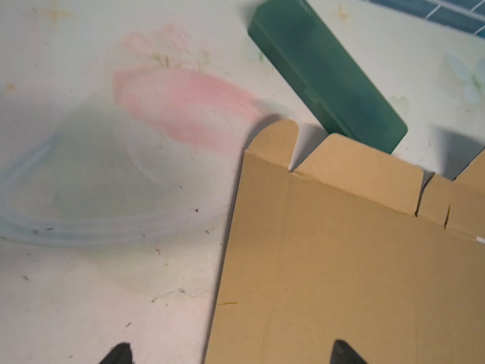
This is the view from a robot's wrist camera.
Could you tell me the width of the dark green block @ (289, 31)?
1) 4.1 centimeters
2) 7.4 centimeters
2
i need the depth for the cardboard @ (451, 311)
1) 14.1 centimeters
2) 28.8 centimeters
2
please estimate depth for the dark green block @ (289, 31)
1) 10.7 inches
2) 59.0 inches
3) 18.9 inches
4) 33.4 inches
1
